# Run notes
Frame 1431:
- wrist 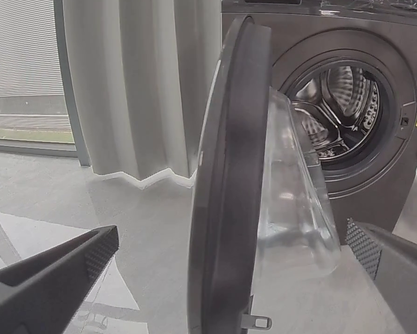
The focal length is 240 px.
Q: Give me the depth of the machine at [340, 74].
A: about 28.8 in
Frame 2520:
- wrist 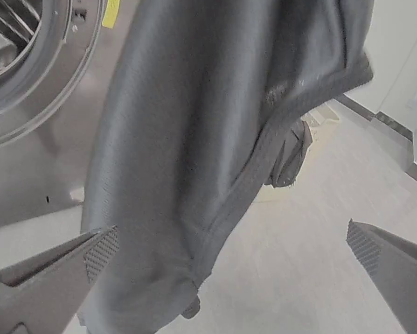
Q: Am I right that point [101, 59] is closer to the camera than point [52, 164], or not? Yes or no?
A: yes
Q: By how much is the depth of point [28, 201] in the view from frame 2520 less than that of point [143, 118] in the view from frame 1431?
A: 21.1 in
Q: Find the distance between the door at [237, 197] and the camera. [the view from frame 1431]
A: about 6.1 in
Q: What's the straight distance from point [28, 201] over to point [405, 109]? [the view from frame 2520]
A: about 109.3 in
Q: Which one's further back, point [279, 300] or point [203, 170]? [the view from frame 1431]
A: point [279, 300]
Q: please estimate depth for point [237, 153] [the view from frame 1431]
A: about 6.1 in
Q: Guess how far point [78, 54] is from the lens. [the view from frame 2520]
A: about 12.9 in
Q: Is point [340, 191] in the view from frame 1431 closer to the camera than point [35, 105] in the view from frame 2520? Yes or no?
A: no
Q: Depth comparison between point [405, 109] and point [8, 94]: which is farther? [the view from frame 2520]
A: point [405, 109]
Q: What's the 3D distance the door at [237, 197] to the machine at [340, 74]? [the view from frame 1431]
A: about 31.4 in
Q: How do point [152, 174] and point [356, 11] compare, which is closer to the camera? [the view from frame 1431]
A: point [356, 11]
